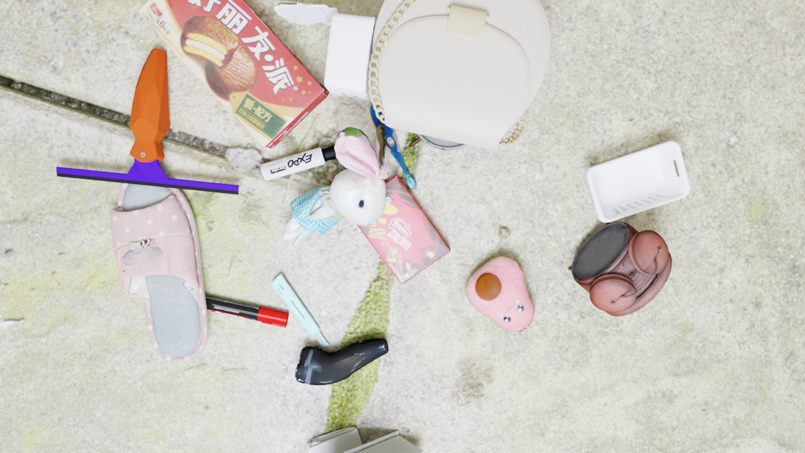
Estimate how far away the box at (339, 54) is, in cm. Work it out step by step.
Opposite edges: (281, 17), (375, 18)
True span across the line of sight ~ 12.0 cm
Span in the image = sqrt((375 - 281)**2 + (18 - 17)**2) = 94 px
Focal length ~ 580 px
Distance from the camera = focal length * true span / span in the image = 580 * 12.0 / 94 = 74.0 cm
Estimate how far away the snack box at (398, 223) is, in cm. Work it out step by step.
Opposite edges: (386, 181), (440, 258)
True span across the line of sight ~ 13.4 cm
Span in the image = sqrt((440 - 386)**2 + (258 - 181)**2) = 94 px
Distance from the camera = focal length * true span / span in the image = 580 * 13.4 / 94 = 82.7 cm
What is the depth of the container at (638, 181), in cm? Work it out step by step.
Opposite edges: (591, 197), (685, 165)
True span across the line of sight ~ 13.7 cm
Span in the image = sqrt((685 - 591)**2 + (197 - 165)**2) = 99 px
Distance from the camera = focal length * true span / span in the image = 580 * 13.7 / 99 = 80.3 cm
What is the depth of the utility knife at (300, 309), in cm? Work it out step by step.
Opposite edges: (275, 277), (324, 346)
True span across the line of sight ~ 12.5 cm
Span in the image = sqrt((324 - 275)**2 + (346 - 277)**2) = 85 px
Distance from the camera = focal length * true span / span in the image = 580 * 12.5 / 85 = 85.3 cm
